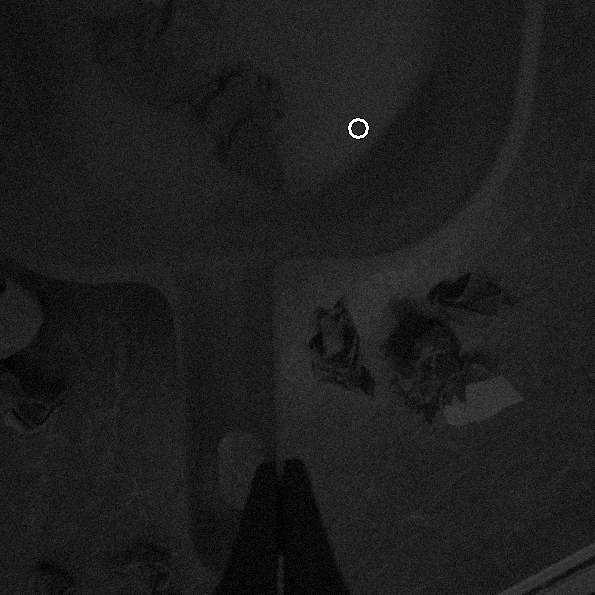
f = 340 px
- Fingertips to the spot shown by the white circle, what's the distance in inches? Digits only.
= 4.0
